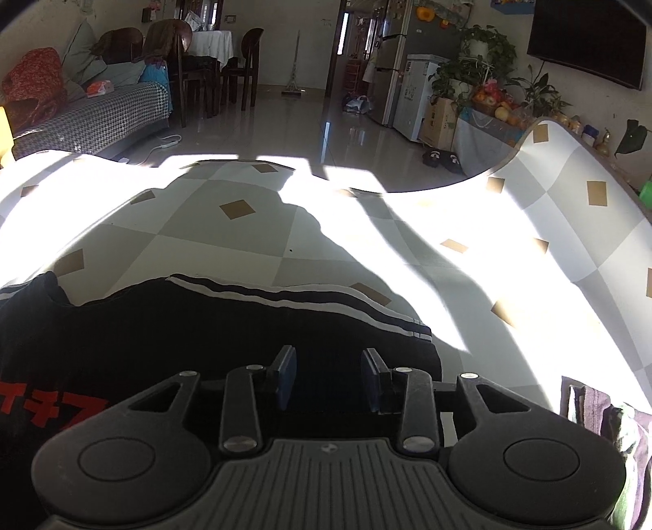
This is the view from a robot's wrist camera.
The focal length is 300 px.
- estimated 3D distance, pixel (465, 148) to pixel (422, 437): 200.4 cm
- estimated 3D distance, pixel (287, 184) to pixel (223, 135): 150.6 cm
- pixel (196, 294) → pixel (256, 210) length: 22.8 cm
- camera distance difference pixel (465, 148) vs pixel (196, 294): 137.9 cm
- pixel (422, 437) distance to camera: 5.8 cm
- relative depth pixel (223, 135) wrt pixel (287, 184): 115.7 cm
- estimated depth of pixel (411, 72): 199.8 cm
